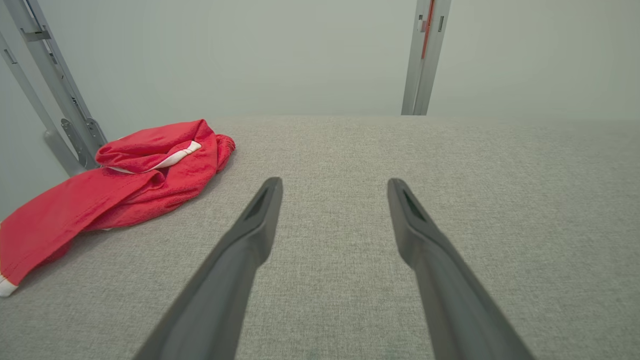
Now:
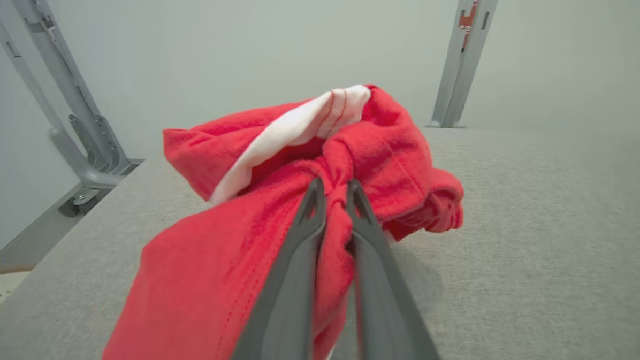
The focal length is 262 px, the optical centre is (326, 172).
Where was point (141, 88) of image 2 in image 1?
[131, 92]
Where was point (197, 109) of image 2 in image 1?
[184, 111]
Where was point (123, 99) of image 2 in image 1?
[114, 103]
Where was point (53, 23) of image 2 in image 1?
[48, 33]
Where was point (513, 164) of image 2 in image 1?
[451, 136]
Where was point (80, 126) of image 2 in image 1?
[71, 130]
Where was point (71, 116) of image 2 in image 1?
[63, 120]
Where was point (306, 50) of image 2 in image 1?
[284, 53]
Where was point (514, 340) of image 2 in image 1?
hidden
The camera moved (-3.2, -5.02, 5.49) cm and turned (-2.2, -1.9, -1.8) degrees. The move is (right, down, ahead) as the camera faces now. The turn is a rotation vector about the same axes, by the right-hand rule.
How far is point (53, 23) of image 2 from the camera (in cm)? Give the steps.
Same point in image 1: (48, 33)
Lens distortion: too large to triangulate
Estimated depth ≈ 60.2 cm
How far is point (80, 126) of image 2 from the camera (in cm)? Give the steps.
Same point in image 1: (71, 130)
Lens distortion: too large to triangulate
Estimated depth ≈ 77.0 cm
